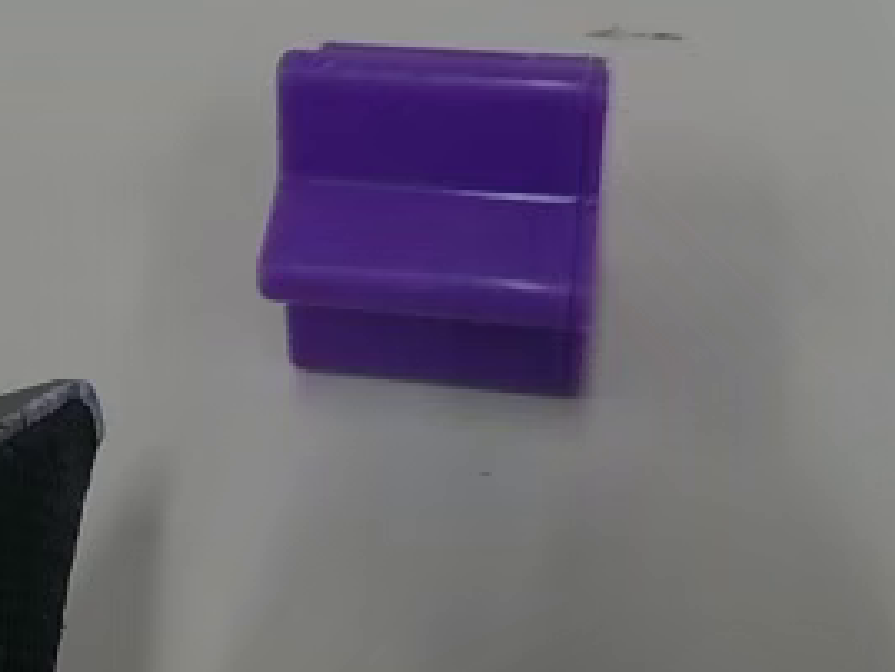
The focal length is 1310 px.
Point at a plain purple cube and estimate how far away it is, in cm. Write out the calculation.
Position in the image: (434, 224)
Endpoints: (420, 378), (442, 53)
Size in pixels = √((442 − 420)² + (378 − 53)²) = 326 px
Physical size ≈ 3.2 cm
Distance = focal length × physical size / size in pixels = 1310 × 3.2 / 326 = 12.9 cm
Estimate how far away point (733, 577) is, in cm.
11.6
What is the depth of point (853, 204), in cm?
14.2
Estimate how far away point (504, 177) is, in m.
0.122
